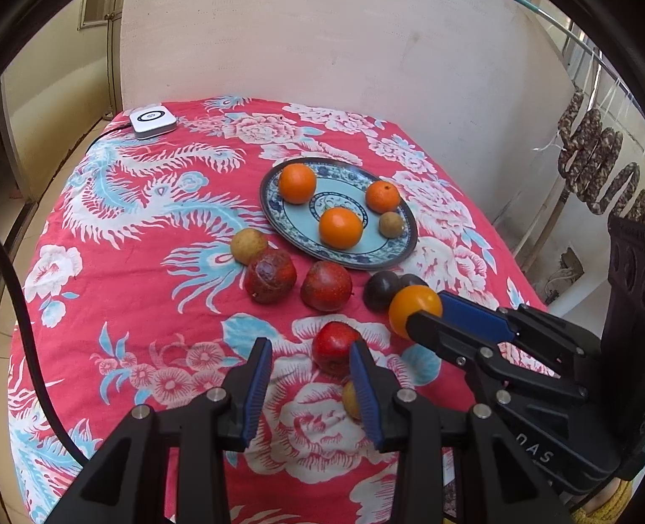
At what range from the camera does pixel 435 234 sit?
0.269 m

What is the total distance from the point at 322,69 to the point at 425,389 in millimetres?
499

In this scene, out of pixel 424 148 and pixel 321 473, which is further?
pixel 424 148

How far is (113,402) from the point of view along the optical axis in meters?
0.092

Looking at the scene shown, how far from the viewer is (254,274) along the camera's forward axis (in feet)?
0.479

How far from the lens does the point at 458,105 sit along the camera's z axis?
0.496 m

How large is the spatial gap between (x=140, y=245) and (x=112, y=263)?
27mm

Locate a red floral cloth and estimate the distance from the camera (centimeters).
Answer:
[151, 228], 17.2 centimeters

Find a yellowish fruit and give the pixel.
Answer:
(249, 245)

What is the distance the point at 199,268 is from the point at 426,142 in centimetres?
62.9

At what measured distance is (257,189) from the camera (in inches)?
9.11

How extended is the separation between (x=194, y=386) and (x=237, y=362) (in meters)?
0.030

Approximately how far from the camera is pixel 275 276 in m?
0.147

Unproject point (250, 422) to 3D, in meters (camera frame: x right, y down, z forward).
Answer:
(-0.022, 0.050, 0.068)

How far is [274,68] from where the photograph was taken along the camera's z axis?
0.351 m

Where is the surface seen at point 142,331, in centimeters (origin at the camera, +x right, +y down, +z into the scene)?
(-10.9, 4.1, 12.5)

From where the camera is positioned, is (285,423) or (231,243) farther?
(231,243)

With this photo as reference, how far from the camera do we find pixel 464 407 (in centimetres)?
14.9

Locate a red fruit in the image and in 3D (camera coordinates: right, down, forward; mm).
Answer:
(334, 346), at (7, 44, 131)

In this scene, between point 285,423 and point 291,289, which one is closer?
point 285,423
